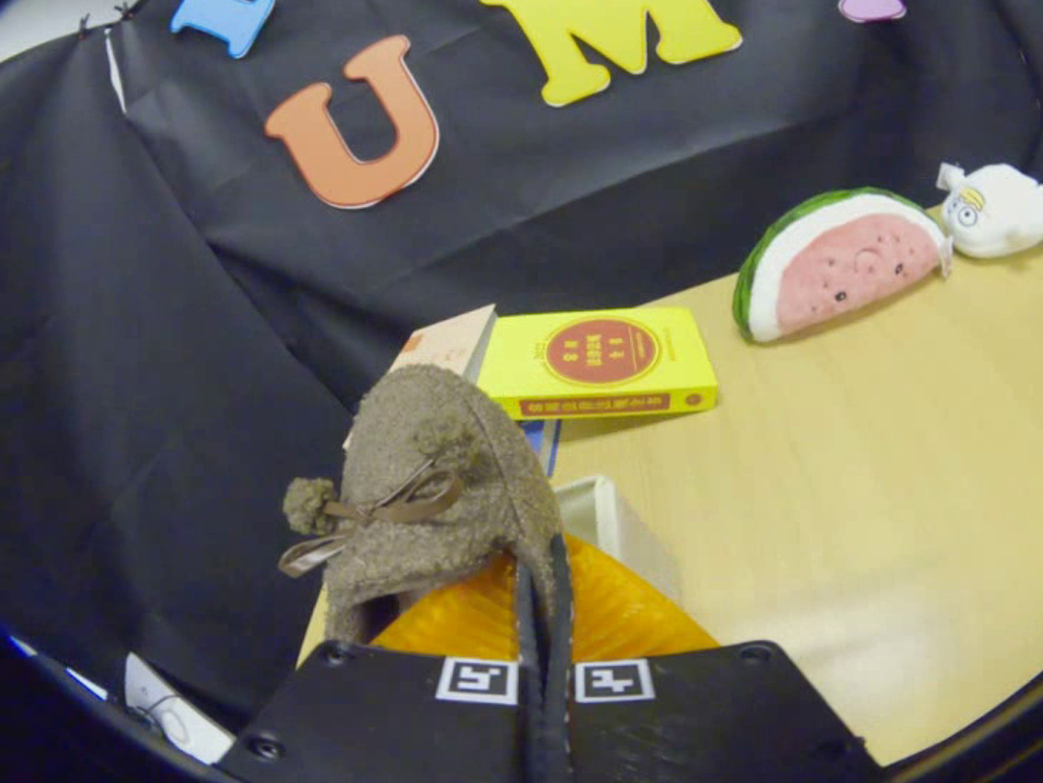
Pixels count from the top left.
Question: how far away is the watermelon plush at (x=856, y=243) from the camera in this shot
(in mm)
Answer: Roughly 451 millimeters from the viewpoint.

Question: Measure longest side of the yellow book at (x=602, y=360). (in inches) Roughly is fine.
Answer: Maybe 10 inches.

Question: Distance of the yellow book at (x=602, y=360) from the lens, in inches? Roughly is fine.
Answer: Estimated at 21 inches.

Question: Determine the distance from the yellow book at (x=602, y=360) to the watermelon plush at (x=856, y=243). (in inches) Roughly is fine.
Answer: They're about 14 inches apart.

